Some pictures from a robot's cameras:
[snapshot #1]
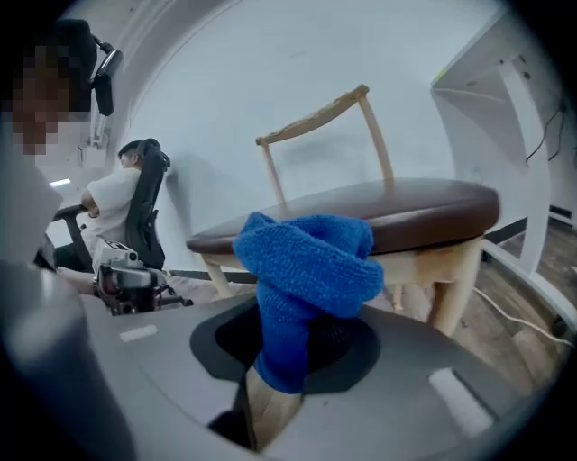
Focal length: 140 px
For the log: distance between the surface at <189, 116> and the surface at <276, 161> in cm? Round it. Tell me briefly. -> It comes to 72 centimeters.
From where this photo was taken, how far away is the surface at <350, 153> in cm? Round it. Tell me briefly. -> It's about 44 centimeters away.
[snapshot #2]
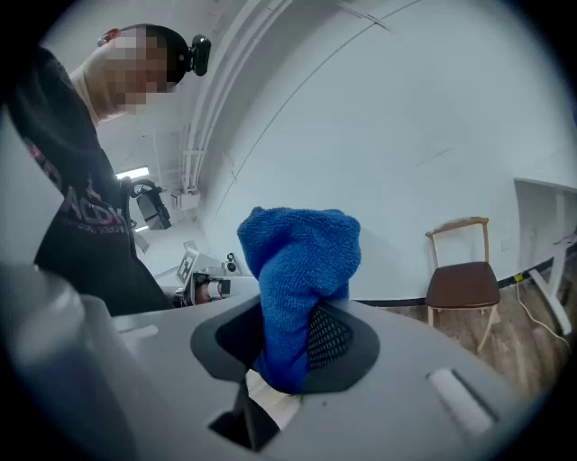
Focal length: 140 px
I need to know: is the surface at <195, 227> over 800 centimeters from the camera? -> no
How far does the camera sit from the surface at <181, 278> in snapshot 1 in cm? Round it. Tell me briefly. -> About 114 centimeters from the camera.
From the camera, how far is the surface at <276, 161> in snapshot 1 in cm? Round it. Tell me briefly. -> 54 centimeters.
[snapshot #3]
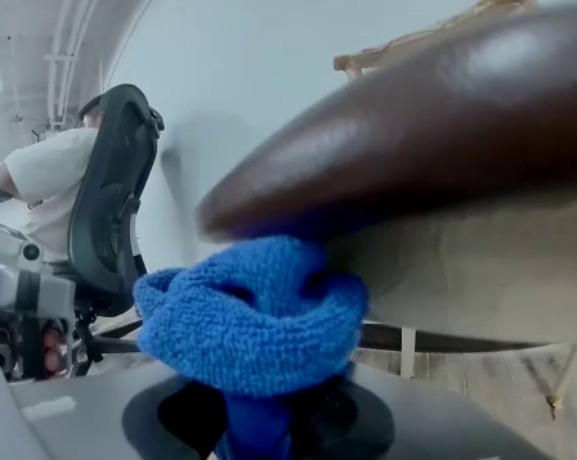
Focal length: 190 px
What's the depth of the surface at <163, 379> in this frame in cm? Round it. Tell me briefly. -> The depth is 5 centimeters.
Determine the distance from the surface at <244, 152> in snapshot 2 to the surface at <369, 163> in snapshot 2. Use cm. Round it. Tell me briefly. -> Looks like 158 centimeters.
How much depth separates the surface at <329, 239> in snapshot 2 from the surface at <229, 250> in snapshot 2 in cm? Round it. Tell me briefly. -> The surface at <229, 250> in snapshot 2 is farther by 325 centimeters.
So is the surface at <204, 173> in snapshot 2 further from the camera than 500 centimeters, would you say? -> no
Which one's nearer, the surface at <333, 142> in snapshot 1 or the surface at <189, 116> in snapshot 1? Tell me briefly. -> It's the surface at <333, 142> in snapshot 1.
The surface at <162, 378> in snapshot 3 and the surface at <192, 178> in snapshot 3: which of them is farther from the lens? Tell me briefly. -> It would be the surface at <192, 178> in snapshot 3.
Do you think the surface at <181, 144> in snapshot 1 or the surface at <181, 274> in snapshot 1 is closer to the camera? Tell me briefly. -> Closer: the surface at <181, 144> in snapshot 1
